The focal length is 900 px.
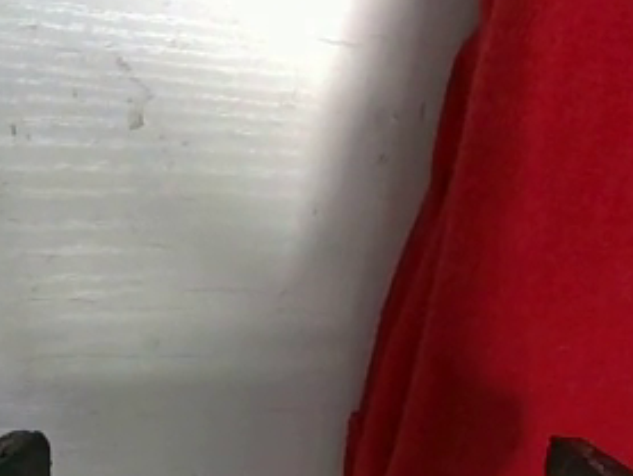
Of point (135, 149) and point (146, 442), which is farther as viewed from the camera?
point (146, 442)

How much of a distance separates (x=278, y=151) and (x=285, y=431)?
5.9 centimetres

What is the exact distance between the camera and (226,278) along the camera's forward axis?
15.6 cm

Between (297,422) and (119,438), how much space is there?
0.117 feet

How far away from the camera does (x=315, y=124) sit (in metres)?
0.150

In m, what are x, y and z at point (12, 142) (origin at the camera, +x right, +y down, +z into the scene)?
(-0.044, -0.014, 0.133)

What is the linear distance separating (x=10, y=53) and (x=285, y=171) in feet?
0.153

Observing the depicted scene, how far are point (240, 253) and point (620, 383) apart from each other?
0.073 m

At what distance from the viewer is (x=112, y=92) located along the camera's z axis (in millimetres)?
135

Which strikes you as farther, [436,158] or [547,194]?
[436,158]

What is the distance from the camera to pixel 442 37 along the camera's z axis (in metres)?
0.152

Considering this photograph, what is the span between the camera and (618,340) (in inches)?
6.13

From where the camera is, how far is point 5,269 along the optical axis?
0.140m

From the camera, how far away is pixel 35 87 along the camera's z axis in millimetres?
131

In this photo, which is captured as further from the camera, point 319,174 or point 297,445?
point 297,445

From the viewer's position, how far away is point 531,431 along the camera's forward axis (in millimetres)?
156

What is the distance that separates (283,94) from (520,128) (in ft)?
0.124

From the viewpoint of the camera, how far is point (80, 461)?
161 millimetres

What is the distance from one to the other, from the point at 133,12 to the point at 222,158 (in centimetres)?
2.6

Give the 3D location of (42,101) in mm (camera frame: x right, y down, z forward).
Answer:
(-39, -19, 132)

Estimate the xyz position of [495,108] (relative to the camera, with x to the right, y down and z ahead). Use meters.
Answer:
(0.026, -0.018, 0.132)
